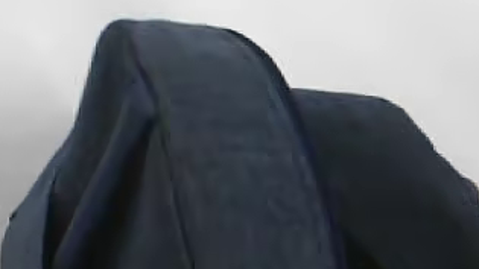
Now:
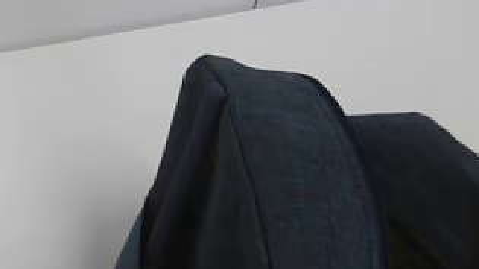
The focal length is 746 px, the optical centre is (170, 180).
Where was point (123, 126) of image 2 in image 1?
[21, 34]
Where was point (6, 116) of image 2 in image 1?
out of view
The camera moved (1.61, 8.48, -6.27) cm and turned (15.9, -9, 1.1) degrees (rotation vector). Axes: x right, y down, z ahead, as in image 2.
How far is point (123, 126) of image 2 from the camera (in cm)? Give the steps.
In image 1: (21, 34)
Lens distortion: small
Without the rotation = (21, 34) rotated by (-15.9, 9, -1.1) degrees = (141, 246)
Shift in y = 246 - 126 = 120 px
Pixels from centre = 246 - 180 = 66 px
Depth = (focal length * move down - pixels from centre * move ahead) / shift = (746 * 8.48 - 66 * (-6.27)) / 120 = (6326.08 - (-413.82)) / 120 = 6739.9 / 120 = 56.2 cm
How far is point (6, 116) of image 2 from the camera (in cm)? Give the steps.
In image 1: out of view, so can't triangulate
Depth ~ 55.7 cm
